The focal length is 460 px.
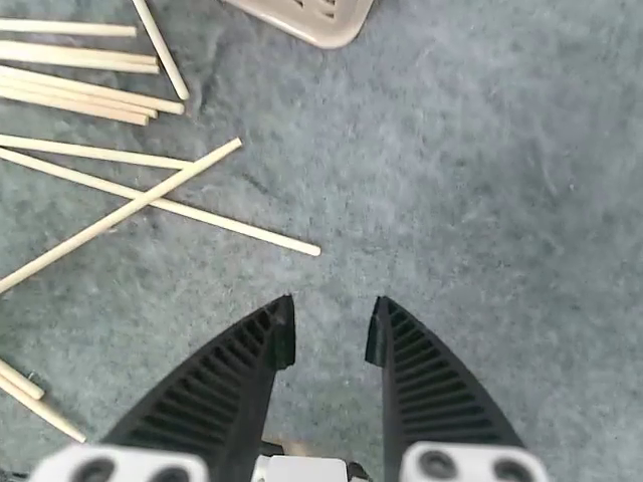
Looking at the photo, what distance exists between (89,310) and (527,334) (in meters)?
0.248

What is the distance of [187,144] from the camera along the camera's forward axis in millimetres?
253

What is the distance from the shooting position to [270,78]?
0.249 meters

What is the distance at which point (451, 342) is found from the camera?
0.259 metres

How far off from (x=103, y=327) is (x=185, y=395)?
19.4cm

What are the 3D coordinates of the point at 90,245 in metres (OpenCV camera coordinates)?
(-0.127, 0.005, 0.257)

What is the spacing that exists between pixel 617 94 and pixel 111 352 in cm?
31.4

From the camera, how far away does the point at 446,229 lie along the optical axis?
25.4 centimetres

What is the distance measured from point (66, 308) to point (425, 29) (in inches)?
9.93

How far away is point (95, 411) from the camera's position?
0.263m

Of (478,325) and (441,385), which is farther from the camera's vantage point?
(478,325)

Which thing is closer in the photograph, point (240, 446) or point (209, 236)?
point (240, 446)

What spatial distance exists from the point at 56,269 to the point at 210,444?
8.59 inches

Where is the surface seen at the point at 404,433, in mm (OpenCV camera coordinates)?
(16, 36, 84)

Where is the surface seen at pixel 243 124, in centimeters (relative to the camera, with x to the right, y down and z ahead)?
(-4.1, -6.2, 25.1)

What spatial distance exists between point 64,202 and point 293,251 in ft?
0.430

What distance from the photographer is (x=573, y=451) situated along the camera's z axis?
0.858 ft

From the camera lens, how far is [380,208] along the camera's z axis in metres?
0.254

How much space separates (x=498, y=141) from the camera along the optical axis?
0.820 ft

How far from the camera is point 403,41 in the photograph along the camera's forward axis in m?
0.247

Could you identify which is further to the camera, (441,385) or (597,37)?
(597,37)
